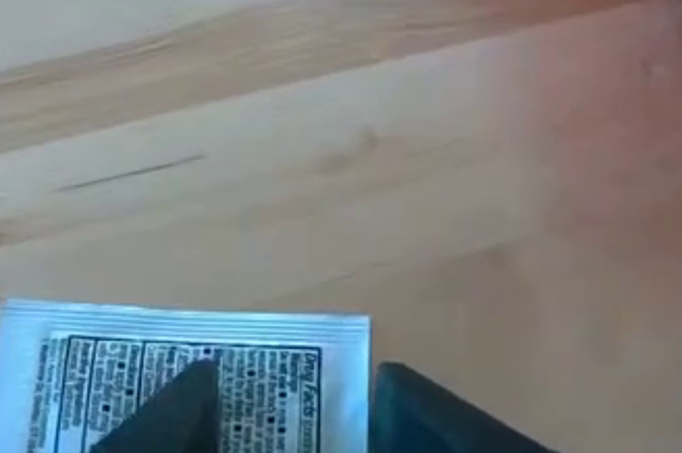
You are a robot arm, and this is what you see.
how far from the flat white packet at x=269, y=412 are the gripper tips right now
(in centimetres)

~0.7 centimetres

